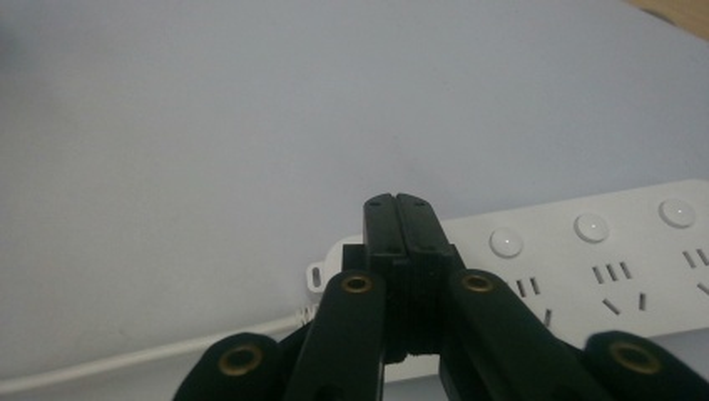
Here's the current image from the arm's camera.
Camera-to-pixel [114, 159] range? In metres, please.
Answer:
0.241
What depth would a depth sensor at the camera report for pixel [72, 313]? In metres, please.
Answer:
0.197
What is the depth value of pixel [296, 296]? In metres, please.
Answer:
0.192
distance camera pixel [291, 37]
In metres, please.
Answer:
0.280
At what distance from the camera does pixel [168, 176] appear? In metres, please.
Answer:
0.232
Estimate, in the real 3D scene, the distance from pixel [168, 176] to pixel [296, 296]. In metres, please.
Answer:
0.118
